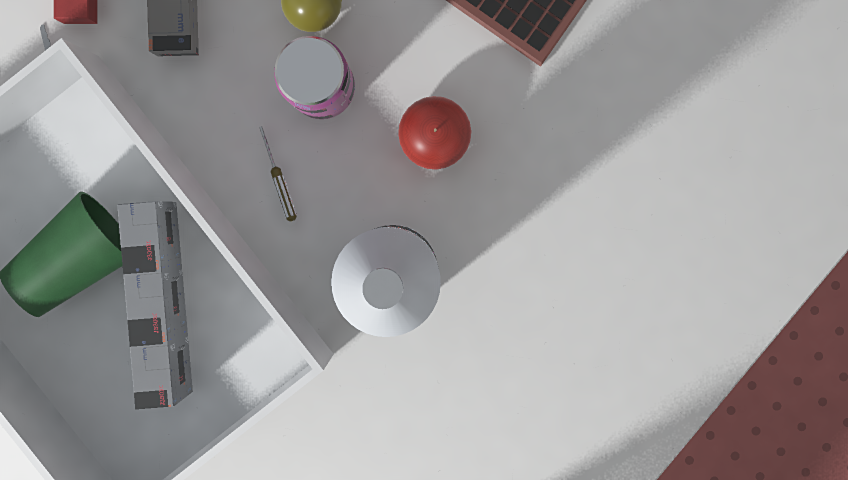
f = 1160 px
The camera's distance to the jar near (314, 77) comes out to 103.1cm.
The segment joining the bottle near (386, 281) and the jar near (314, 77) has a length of 25.6cm.
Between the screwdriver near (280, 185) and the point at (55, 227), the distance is 21.7cm.
